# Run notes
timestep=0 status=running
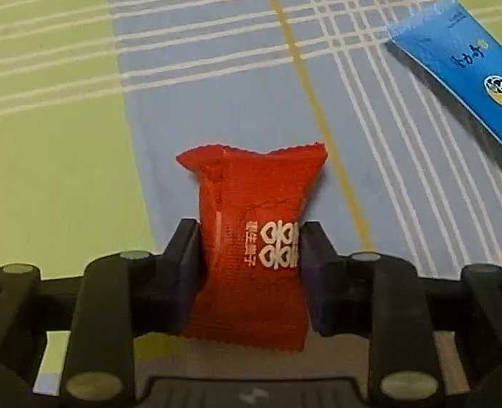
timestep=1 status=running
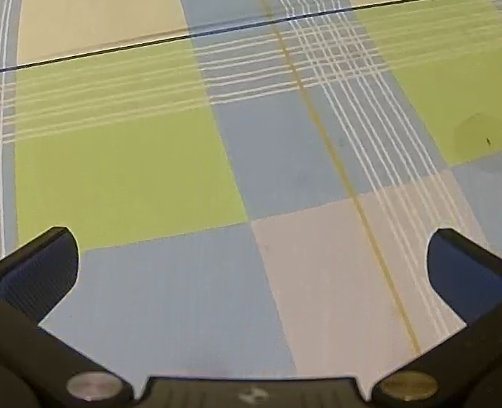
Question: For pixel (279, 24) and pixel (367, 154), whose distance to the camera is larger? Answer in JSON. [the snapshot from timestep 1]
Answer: {"result": "pixel (279, 24)"}

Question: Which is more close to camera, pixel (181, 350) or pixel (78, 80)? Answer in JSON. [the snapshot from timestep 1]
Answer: {"result": "pixel (181, 350)"}

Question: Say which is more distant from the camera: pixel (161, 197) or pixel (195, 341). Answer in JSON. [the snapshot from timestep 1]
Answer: {"result": "pixel (161, 197)"}

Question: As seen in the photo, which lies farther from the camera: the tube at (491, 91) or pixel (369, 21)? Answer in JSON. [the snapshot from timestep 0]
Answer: {"result": "pixel (369, 21)"}

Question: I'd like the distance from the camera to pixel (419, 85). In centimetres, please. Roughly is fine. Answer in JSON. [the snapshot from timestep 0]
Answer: {"result_cm": 22}

